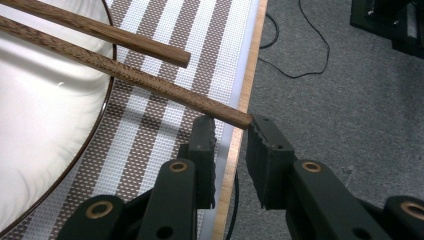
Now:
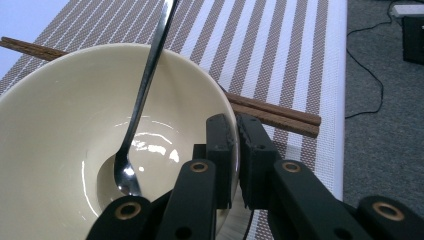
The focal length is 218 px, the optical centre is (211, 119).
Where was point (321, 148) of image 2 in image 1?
[221, 65]
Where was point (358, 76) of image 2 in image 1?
[309, 37]
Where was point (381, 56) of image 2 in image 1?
[331, 19]
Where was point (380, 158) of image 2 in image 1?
[319, 115]
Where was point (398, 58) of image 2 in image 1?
[345, 22]
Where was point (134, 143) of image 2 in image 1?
out of view
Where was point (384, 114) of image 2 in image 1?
[327, 75]
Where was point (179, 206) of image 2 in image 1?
on the gripper
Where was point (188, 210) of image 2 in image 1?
on the gripper
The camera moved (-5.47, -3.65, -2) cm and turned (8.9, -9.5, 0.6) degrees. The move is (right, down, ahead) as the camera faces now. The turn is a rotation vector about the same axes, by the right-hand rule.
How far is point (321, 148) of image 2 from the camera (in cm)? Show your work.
In image 1: (221, 65)
Lens distortion: small
Without the rotation = (221, 65) rotated by (-8.9, 9.5, -0.6) degrees = (257, 99)
Shift in x = 257 - 321 = -64 px
Pixels from centre = 257 - 211 = 46 px
Depth = (focal length × move right - pixels from centre × move ahead) / shift = (218 × (-5.47) - 46 × (-2)) / (-64) = (-1192.46 - (-92)) / (-64) = -1100.46 / (-64) = 17.2 cm
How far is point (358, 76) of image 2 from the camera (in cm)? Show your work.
In image 1: (309, 37)
Lens distortion: small
Without the rotation = (309, 37) rotated by (-8.9, 9.5, -0.6) degrees = (350, 67)
Shift in y = 67 - 76 = -9 px, too small to triangulate
Depth by eye ≈ 97.0 cm
